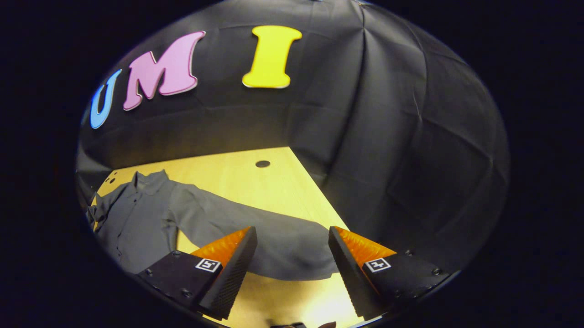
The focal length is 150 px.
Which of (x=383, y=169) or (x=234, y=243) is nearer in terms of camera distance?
(x=234, y=243)

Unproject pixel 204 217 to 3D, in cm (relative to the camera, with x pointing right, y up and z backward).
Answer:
(-19.0, -12.1, -25.8)

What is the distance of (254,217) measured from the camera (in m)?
0.28

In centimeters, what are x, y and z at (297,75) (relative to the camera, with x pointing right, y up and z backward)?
(1.6, 36.5, -41.6)

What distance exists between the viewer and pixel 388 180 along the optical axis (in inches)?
18.75

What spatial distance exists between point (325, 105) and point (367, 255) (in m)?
0.58

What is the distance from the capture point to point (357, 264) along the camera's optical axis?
0.07 m

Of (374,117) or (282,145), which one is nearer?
(374,117)

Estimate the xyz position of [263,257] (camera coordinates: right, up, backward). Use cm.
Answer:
(-4.9, -16.9, -19.7)

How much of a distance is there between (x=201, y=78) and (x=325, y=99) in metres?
0.47

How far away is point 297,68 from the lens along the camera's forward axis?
1.299 feet

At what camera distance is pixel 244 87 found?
395mm

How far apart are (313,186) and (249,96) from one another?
1.287ft

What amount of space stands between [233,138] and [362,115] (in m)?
0.50

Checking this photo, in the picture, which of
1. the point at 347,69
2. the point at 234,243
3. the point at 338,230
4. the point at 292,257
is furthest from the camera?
the point at 347,69

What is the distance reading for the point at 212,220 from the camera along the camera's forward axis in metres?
0.25

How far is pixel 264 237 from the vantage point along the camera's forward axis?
23.2 cm

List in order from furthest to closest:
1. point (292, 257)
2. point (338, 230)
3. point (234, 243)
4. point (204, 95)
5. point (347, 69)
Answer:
point (347, 69), point (204, 95), point (292, 257), point (338, 230), point (234, 243)

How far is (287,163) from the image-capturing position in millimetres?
518

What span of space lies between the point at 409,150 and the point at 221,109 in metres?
0.66

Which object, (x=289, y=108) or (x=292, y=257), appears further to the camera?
(x=289, y=108)

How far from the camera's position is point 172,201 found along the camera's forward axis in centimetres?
24.9

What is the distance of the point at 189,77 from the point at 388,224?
0.98 meters
